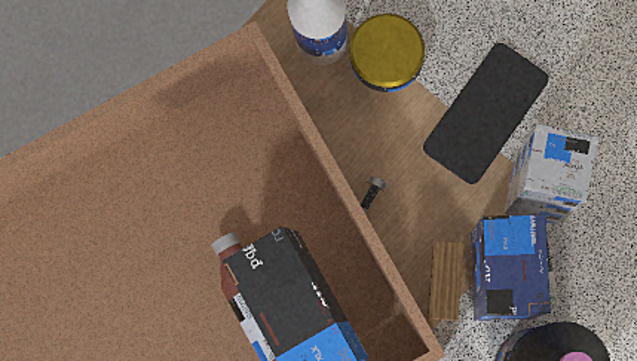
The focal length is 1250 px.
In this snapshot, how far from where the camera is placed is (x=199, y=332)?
1.389m

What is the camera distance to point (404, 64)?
139.0cm

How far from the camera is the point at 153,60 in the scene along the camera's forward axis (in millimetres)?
2081

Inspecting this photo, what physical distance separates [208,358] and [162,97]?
11.40 inches

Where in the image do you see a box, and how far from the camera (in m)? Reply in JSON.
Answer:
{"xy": [551, 173], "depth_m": 1.199}

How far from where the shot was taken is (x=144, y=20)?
2092mm

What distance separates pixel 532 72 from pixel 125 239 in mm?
494

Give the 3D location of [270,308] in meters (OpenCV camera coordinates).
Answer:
(-0.047, 0.126, 1.243)

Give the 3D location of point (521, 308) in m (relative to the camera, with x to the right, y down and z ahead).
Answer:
(0.200, 0.126, 1.218)

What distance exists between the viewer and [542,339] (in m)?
1.127

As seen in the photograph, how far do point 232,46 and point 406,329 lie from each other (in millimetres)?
362

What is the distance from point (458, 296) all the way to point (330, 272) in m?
0.145

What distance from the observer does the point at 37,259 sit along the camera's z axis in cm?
141.0

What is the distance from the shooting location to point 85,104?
2075mm

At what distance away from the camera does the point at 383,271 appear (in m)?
1.284
